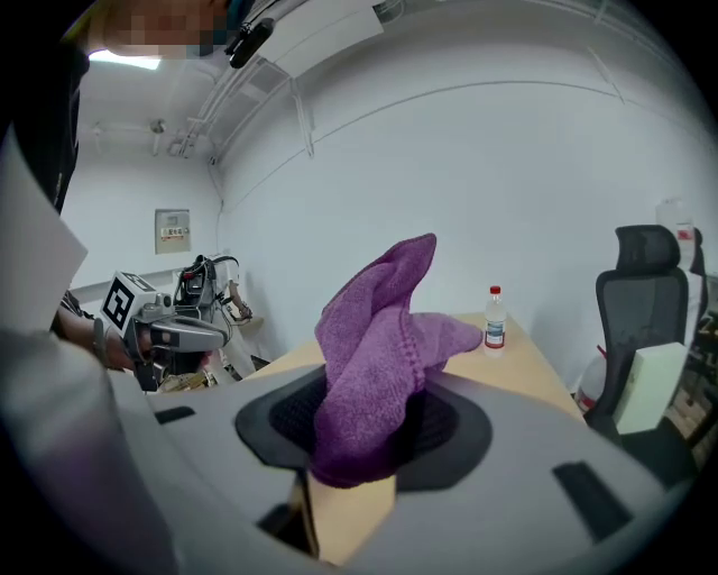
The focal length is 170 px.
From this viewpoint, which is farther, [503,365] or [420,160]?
[420,160]

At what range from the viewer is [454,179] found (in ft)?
2.437

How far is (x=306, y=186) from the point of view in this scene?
1194mm

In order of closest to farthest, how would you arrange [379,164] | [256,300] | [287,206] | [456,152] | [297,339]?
[456,152], [379,164], [287,206], [297,339], [256,300]

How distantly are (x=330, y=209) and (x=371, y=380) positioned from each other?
1.219 metres

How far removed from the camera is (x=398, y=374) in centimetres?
7.4

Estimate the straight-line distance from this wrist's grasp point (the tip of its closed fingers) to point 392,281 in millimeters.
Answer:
60

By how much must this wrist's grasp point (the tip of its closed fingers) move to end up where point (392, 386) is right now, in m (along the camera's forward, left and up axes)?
(-0.035, -0.021, 0.004)

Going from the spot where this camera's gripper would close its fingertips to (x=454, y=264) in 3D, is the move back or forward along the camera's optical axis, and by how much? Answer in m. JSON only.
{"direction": "forward", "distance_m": 0.717}

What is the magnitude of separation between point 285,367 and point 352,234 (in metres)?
0.849

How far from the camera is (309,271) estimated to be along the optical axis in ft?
4.298

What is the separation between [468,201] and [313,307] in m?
1.278

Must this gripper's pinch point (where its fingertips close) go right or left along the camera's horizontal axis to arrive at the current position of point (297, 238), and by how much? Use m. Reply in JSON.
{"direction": "left", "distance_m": 0.519}

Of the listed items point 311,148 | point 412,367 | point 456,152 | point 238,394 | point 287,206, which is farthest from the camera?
point 287,206

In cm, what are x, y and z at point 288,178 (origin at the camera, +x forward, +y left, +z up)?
(126.7, 63.5, 91.3)

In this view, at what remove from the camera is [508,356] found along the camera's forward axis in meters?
0.410

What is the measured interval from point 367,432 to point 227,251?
9.059 ft

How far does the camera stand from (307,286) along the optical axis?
134.1 centimetres

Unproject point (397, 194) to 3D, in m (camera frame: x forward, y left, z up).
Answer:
(0.901, -0.206, 0.509)

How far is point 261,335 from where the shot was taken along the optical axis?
1842 millimetres

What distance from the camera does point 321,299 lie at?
1290mm

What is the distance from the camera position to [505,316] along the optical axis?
1.324 ft

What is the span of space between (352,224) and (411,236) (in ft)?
1.284

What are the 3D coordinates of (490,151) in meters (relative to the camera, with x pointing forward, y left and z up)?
(0.617, -0.673, 0.690)

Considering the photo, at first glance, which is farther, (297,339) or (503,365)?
(297,339)

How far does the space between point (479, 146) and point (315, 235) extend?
1189 millimetres

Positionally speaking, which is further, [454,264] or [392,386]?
[454,264]
